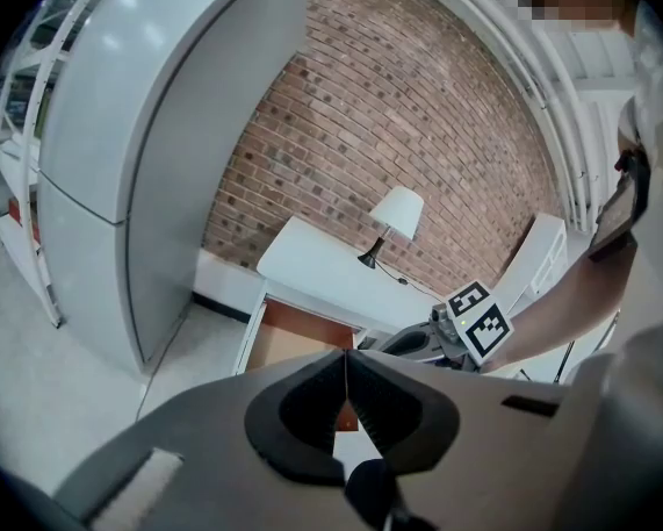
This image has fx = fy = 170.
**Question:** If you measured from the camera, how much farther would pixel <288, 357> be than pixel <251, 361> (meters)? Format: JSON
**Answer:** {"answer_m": 0.067}

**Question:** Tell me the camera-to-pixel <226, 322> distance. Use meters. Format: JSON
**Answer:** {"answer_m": 0.995}

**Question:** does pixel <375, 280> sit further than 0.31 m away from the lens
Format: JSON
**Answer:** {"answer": true}

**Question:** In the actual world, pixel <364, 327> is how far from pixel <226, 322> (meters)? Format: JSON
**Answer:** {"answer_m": 0.923}

